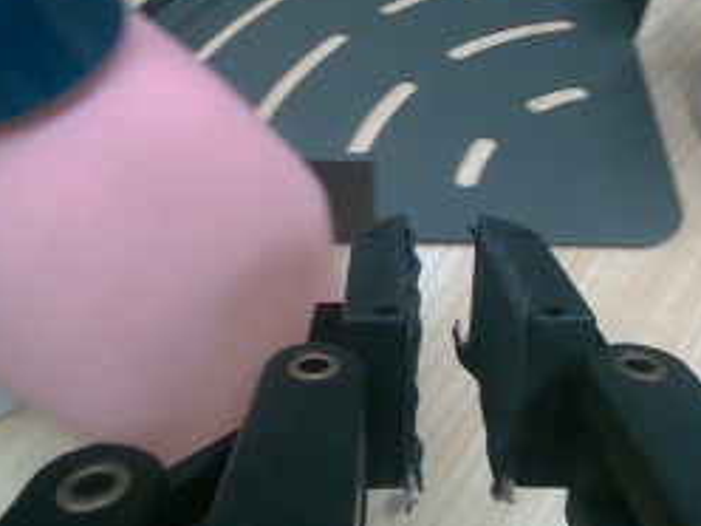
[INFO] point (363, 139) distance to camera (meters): 0.221
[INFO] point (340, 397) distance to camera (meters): 0.066
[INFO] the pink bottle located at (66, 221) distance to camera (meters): 0.101
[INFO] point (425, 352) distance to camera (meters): 0.177
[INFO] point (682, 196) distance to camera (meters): 0.201
